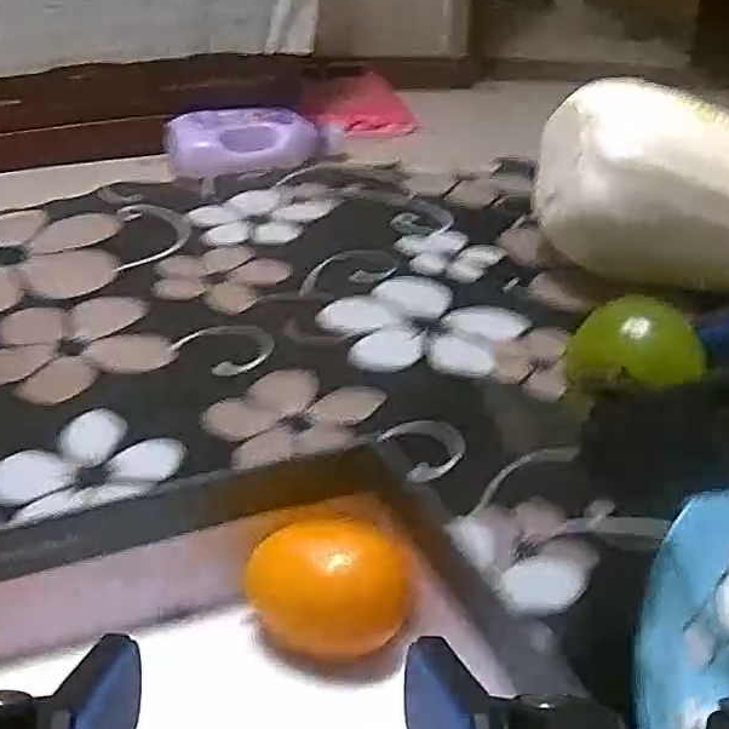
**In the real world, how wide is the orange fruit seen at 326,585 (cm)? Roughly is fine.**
It measures about 4 cm.

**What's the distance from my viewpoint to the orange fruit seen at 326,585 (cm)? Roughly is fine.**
20 cm or so.

